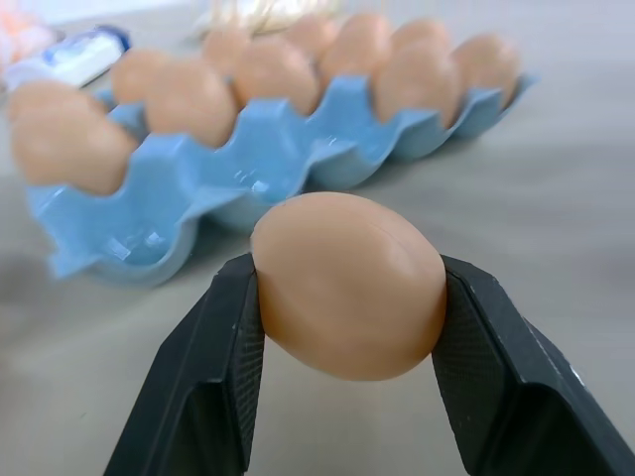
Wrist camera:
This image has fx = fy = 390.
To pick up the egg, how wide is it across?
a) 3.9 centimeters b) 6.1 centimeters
a
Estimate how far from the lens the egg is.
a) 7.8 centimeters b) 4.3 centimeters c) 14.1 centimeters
a
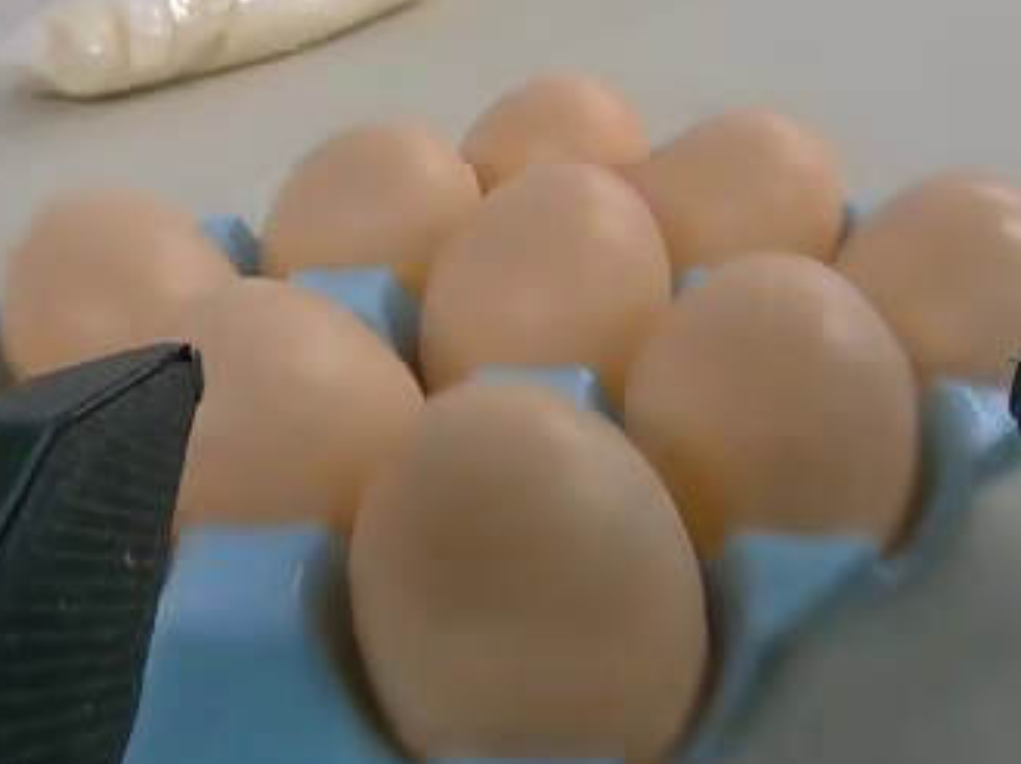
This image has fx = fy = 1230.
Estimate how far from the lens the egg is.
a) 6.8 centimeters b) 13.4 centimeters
b
